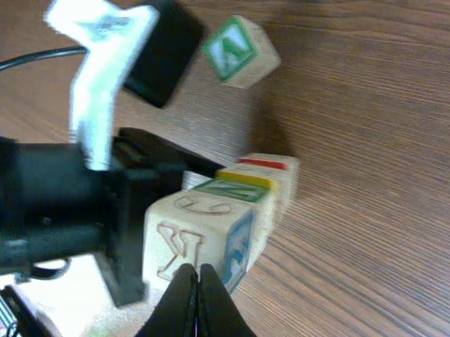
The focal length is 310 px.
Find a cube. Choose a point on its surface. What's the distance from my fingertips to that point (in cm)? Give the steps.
Where the fingertips would meet: at (195, 279), depth: about 9.5 cm
Cube: at (239, 51), depth: about 17.9 cm
Forward = object depth - fingertip depth = 17.9 - 9.5 = 8.4 cm
Right of the fingertips: about 2.6 cm
Down from the fingertips: about -10.4 cm
Straight-line distance = sqrt(forward^2 + right^2 + down^2) = sqrt(8.4^2 + 2.6^2 + (-10.4)^2) = 13.6 cm
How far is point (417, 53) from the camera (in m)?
0.151
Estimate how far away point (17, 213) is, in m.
0.120
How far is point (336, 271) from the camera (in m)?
0.188
